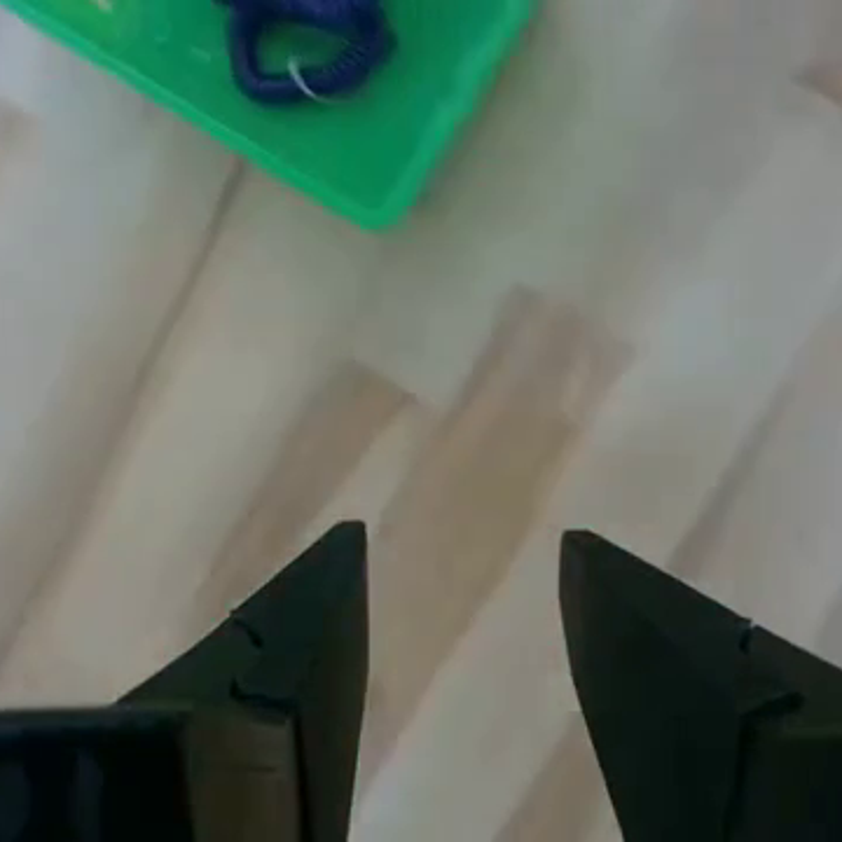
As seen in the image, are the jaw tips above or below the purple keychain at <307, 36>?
The jaw tips appear below the purple keychain at <307, 36> in the image.
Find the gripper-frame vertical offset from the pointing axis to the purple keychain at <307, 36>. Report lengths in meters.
Move 0.093m up.
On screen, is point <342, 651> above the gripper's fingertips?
No.
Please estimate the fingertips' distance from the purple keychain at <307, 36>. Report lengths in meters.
That's about 0.218m.
